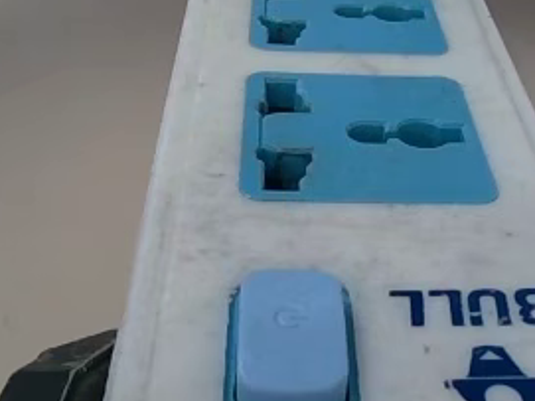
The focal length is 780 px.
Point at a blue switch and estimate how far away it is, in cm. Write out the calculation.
Position in the image: (295, 344)
Edges: (233, 346), (350, 346)
Size in pixels = 350 − 233 = 117 px
Actual size ≈ 1.0 cm
Depth = focal length × actual size ÷ size in pixels = 780 × 1.0 ÷ 117 = 6.7 cm
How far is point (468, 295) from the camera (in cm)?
7.8
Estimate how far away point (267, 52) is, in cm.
11.8
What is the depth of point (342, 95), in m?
0.108
